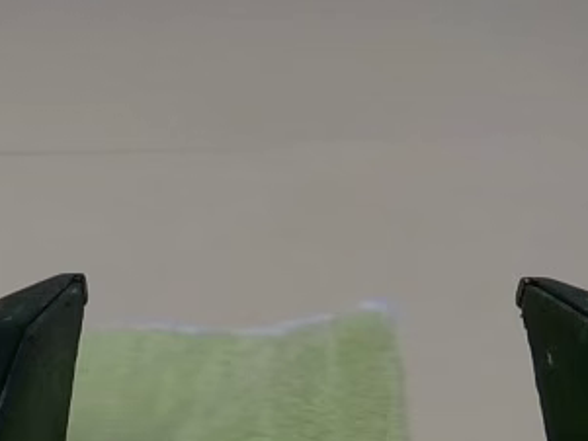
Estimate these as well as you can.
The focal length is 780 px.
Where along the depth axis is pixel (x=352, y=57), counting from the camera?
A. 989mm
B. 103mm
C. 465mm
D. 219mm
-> C. 465mm
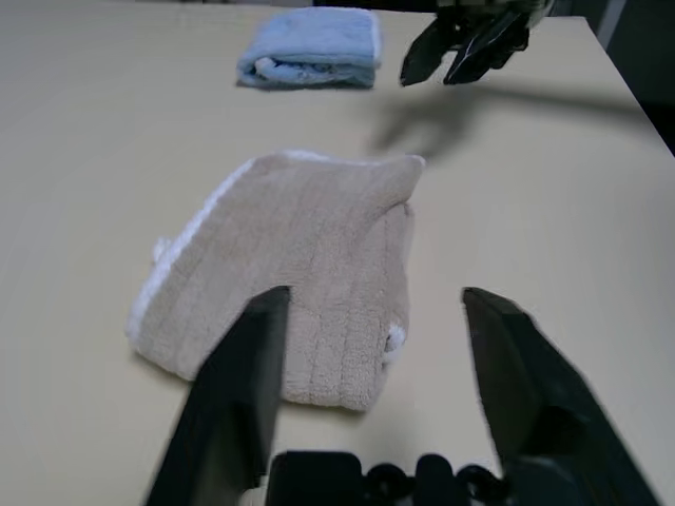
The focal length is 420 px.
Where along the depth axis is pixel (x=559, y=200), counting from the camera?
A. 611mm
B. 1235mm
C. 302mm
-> C. 302mm
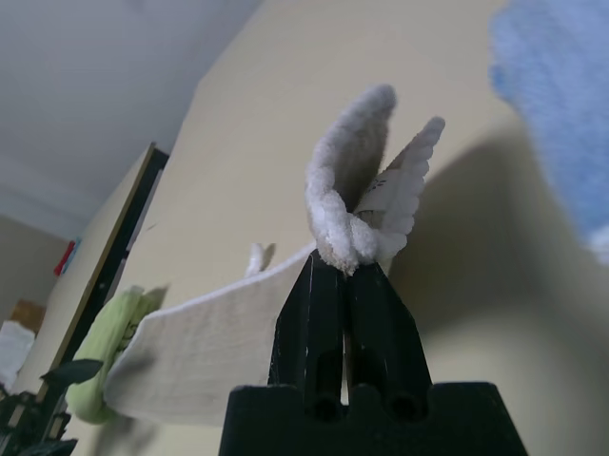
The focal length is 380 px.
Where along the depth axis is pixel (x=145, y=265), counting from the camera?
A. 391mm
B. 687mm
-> B. 687mm
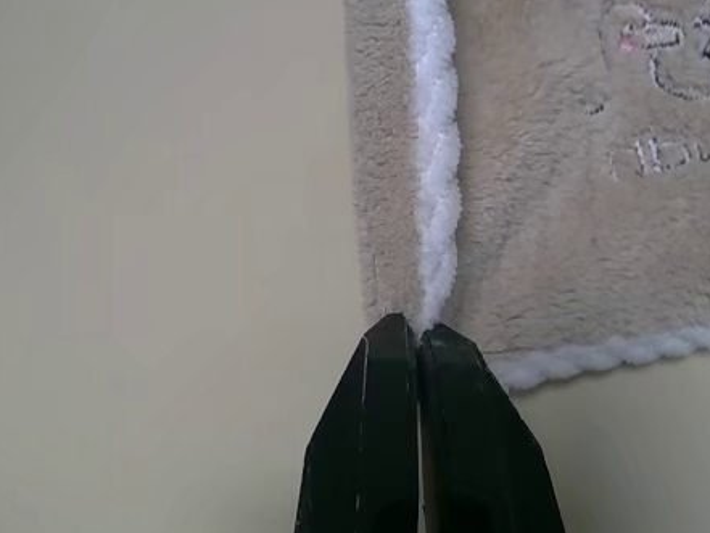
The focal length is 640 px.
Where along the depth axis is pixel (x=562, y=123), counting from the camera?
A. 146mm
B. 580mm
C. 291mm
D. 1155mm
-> A. 146mm
